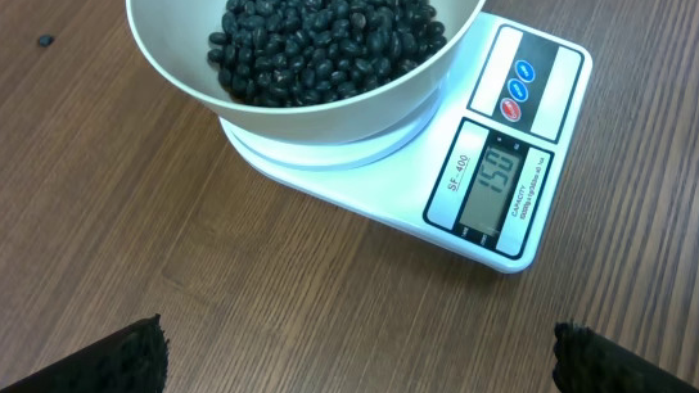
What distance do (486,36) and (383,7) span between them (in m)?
0.073

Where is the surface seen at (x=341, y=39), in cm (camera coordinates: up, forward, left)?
(8.2, 21.8, 0.4)

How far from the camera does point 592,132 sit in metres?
0.249

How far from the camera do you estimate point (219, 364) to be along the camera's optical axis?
232 mm

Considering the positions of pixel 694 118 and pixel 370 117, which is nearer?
pixel 370 117

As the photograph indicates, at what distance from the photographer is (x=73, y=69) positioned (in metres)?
0.321

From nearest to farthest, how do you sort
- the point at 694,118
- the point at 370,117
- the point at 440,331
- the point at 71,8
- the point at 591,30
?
the point at 370,117 < the point at 440,331 < the point at 694,118 < the point at 591,30 < the point at 71,8

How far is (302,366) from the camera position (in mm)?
225

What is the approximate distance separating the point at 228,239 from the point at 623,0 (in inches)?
12.28

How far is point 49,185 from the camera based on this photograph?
11.32 inches

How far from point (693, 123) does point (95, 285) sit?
0.378 meters

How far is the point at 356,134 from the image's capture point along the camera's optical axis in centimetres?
19.1

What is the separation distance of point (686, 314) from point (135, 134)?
35.1 centimetres

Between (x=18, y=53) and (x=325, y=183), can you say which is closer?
(x=325, y=183)

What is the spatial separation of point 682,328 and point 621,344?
3.4 cm

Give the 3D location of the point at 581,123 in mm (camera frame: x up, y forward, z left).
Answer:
(45, 252, -145)

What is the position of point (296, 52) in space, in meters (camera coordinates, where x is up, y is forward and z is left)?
(0.076, 0.221, 0.028)

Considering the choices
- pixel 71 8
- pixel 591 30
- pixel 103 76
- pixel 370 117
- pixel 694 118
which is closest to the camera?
pixel 370 117

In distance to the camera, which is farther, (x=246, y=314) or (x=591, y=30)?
(x=591, y=30)

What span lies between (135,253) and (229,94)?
115 mm

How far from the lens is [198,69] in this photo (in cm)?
22.3

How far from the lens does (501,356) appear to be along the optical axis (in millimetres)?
213

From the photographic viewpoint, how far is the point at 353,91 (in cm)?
21.5
